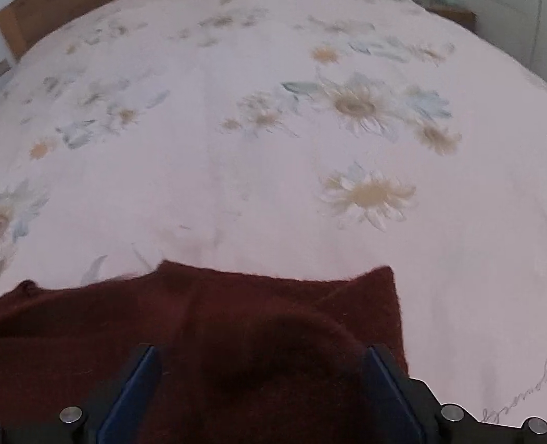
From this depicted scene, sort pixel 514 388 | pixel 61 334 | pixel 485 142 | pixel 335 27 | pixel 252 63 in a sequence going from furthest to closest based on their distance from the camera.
pixel 335 27, pixel 252 63, pixel 485 142, pixel 61 334, pixel 514 388

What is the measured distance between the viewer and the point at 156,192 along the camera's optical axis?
1.100 feet

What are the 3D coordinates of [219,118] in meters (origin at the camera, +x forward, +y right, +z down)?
(0.413, -0.071, -0.140)

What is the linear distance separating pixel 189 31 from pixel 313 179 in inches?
29.80

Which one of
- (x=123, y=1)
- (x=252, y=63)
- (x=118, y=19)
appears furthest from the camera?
(x=123, y=1)

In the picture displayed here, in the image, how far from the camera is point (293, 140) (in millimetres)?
354

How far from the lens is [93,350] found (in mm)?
206

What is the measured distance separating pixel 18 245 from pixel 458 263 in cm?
50.3

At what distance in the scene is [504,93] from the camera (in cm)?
38.9

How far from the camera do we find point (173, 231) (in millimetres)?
294

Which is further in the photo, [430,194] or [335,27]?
[335,27]

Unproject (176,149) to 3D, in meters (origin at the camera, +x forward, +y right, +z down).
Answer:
(0.382, -0.120, -0.092)

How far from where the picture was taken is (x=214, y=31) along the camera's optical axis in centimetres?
73.5

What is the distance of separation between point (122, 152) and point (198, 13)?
2.442ft

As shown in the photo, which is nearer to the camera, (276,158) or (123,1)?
(276,158)

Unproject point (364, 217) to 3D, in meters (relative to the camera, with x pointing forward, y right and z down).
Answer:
(0.268, 0.078, -0.005)

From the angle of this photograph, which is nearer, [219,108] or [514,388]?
[514,388]

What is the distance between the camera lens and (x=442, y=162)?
298mm

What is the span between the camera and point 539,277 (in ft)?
0.656

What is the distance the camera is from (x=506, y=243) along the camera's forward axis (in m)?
0.227

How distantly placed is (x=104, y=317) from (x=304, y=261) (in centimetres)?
17.1

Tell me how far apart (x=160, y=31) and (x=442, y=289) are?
99.3 centimetres

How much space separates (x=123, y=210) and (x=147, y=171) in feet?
0.207
